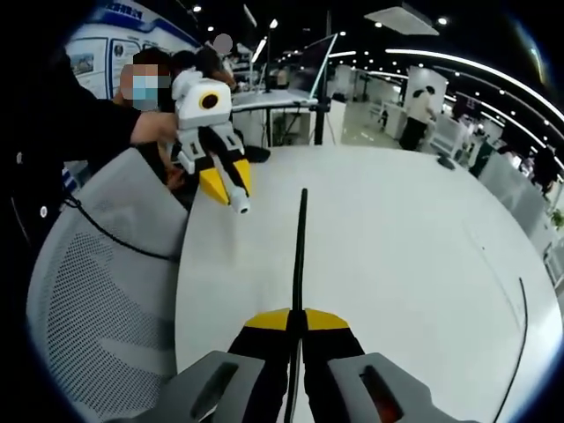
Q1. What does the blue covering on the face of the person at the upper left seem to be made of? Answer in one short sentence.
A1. I can't tell, because that person's face has been pixelated.

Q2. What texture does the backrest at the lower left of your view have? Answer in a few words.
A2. A mesh of tiny holes

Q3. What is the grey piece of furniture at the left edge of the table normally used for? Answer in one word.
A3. Sitting

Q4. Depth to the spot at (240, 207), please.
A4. Around 7.5 inches.

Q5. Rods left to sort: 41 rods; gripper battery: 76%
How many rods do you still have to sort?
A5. There are 41 rods left to sort.

